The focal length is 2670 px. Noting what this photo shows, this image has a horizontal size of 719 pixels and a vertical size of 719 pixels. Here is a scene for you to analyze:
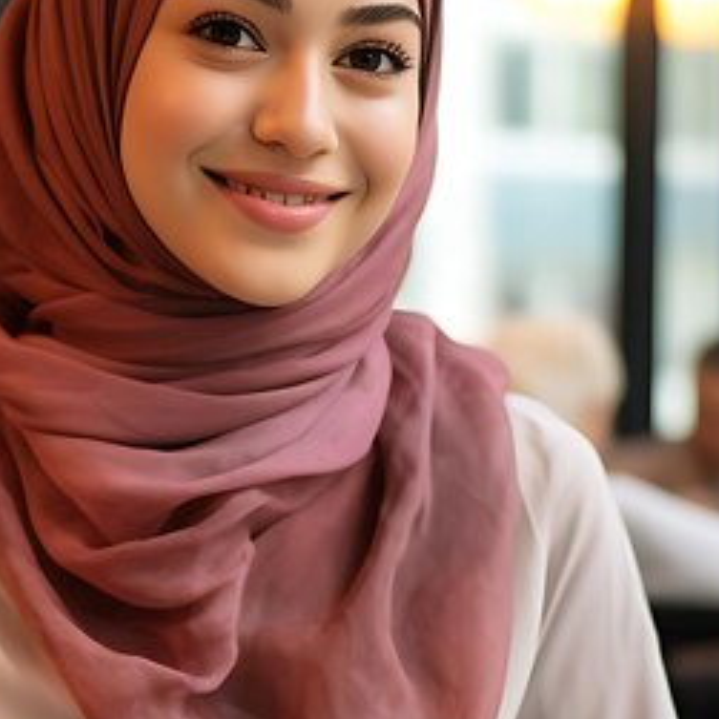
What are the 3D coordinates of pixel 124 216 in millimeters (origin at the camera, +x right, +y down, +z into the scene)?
(-137, -83, 1562)

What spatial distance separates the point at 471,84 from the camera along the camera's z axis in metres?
7.72

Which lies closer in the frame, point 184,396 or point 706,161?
point 184,396

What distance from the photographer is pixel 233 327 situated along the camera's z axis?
156 cm

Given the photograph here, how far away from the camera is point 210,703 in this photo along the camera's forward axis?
4.90 feet

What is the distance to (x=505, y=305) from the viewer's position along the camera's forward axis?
25.4 ft

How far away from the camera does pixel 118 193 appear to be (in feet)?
5.13

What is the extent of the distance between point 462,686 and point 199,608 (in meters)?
0.16

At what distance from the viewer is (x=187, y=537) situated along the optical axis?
4.88 ft

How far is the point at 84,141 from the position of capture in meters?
1.58

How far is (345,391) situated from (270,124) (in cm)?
20

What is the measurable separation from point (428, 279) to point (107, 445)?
6.33 meters

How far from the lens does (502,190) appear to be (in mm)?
7746

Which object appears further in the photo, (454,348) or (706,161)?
(706,161)

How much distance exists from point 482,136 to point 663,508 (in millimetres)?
3351

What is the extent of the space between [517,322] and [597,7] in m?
2.07

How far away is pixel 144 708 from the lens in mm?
1439

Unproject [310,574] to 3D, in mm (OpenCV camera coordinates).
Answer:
(-28, 125, 1546)

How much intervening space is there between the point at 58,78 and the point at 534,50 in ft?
20.2

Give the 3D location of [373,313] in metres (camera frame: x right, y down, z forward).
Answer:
(0.01, -0.03, 1.61)

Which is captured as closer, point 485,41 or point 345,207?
point 345,207
